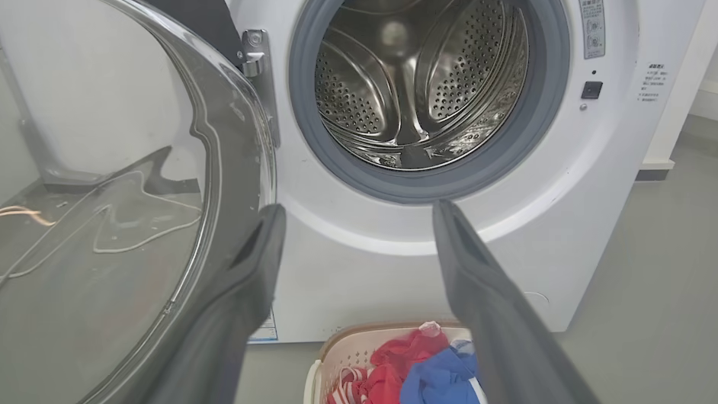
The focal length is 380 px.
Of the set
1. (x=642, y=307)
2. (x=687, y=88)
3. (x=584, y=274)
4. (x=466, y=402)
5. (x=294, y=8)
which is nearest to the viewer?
(x=294, y=8)

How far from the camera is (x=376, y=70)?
801mm

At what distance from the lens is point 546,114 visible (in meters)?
0.471

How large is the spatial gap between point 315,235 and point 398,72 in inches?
17.80

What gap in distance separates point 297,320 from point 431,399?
25.9 centimetres

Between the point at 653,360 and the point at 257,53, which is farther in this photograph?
the point at 653,360

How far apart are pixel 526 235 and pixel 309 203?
327 millimetres

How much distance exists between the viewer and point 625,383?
630 millimetres

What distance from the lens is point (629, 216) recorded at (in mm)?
1029

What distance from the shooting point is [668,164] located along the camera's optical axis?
46.43 inches

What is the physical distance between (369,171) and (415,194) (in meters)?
0.075

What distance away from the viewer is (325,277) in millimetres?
591

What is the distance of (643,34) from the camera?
15.57 inches

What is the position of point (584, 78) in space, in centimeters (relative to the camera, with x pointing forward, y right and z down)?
(44.3, 28.2, -15.5)

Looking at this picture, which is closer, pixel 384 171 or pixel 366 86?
pixel 384 171

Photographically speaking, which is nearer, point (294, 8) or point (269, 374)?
point (294, 8)

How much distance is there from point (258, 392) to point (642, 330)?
0.746 m

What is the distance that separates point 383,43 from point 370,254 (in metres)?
0.469

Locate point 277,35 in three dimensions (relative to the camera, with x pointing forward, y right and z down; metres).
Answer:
(0.417, -0.094, -0.189)

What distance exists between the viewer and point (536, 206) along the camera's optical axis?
0.534 metres

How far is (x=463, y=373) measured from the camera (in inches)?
20.87

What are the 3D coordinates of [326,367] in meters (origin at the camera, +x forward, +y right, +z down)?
(0.532, -0.046, 0.232)

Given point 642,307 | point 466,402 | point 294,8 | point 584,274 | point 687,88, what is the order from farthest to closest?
point 687,88 > point 642,307 > point 584,274 > point 466,402 > point 294,8
